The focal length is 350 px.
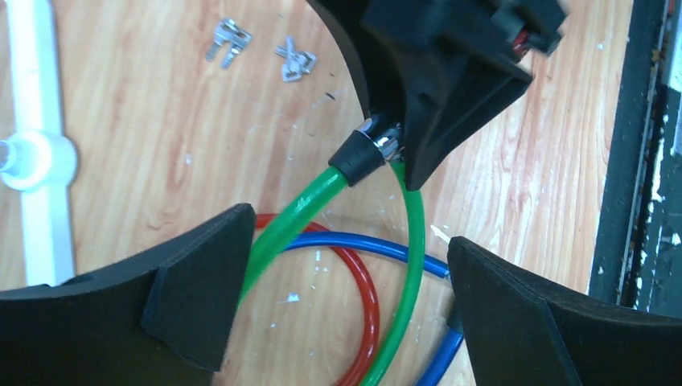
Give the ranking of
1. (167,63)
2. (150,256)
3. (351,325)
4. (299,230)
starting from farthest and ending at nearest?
(167,63), (351,325), (299,230), (150,256)

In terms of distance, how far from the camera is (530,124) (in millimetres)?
281

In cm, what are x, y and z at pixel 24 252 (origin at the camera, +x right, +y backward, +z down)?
(-31.5, -33.5, 5.5)

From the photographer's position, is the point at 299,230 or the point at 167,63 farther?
the point at 167,63

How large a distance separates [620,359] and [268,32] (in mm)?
345

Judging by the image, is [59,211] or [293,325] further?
[59,211]

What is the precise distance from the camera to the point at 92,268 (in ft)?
1.061

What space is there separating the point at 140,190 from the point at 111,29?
0.570 ft

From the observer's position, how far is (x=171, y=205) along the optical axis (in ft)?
1.046

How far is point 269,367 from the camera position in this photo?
0.290 meters

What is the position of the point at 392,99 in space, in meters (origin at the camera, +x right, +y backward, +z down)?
(0.022, -0.166, -0.047)

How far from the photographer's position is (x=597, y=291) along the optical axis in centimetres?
26.3

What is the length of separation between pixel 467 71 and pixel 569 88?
0.190 metres

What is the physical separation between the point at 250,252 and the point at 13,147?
0.963ft

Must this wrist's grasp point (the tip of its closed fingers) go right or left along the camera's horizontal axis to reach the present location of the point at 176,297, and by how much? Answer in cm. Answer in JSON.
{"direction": "left", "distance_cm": 4.4}

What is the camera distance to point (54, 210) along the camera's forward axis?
31.7cm

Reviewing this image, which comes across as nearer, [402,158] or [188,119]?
[402,158]

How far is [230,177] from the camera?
314 millimetres

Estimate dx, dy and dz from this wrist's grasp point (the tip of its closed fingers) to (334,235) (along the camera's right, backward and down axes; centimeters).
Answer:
(-0.9, -12.5, 1.2)

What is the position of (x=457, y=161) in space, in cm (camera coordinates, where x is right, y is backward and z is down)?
(9.1, -28.6, -2.9)

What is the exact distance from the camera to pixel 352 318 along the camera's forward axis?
28.4cm

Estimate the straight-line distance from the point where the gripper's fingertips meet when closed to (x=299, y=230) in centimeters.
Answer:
2.5

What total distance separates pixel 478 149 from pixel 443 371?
176 mm

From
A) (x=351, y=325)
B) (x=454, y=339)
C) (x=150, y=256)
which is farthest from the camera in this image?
(x=351, y=325)

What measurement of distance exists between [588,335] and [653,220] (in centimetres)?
27.7

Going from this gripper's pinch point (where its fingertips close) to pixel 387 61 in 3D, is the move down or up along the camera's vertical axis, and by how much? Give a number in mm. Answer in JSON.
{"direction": "up", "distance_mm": 77}

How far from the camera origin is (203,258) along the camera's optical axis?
4.23 inches
